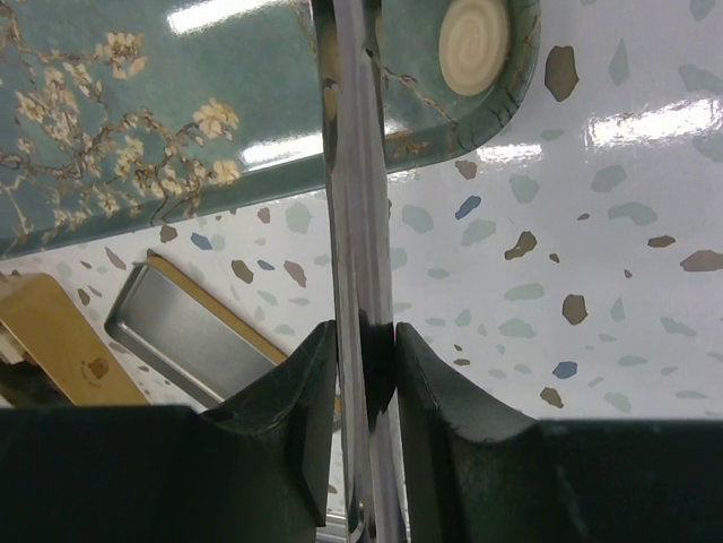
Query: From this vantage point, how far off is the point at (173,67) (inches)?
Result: Approx. 8.5 in.
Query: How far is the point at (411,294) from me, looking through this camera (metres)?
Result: Approx. 0.262 m.
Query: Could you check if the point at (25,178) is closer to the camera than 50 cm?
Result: Yep.
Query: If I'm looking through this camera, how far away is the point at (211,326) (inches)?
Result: Approx. 13.4 in.
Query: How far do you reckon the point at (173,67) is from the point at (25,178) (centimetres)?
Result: Approx. 16.5 cm.
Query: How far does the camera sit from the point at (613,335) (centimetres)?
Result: Approx. 23.5 cm.
